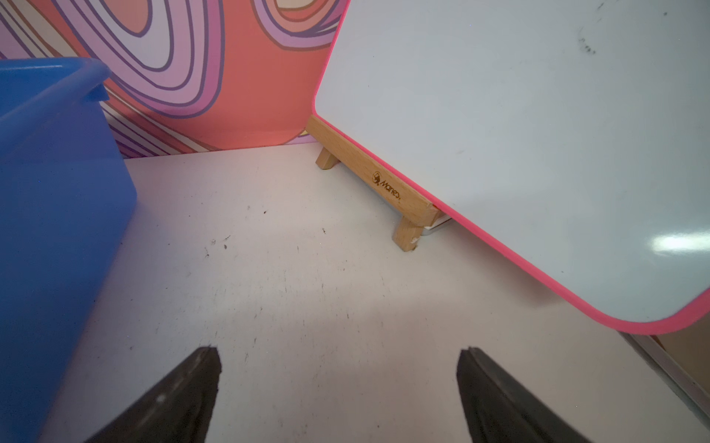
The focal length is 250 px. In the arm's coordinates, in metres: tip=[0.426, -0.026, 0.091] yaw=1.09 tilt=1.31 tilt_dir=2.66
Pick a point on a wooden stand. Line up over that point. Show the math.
Wooden stand: pixel (369, 176)
Going straight down, the gripper lands at: (341, 419)
Error right in the image ≈ 0.023 m
Error up in the image ≈ 0.173 m
Image right, in the arm's axes = (cos(yaw), sin(yaw)) = (cos(1.09), sin(1.09)) = (0.462, 0.887)
Image up, in the arm's axes = (-sin(yaw), cos(yaw)) = (-0.887, 0.462)
Move = error right × image right + error up × image up = 0.023 × (0.462, 0.887) + 0.173 × (-0.887, 0.462) = (-0.143, 0.100) m
Goal = tip + move = (0.426, -0.026) + (-0.143, 0.100) = (0.283, 0.074) m
Distance to move = √((-0.143)² + 0.100²) = 0.174 m
Lined up to begin with (within 0.02 m)? 0.174 ≥ 0.02, so no
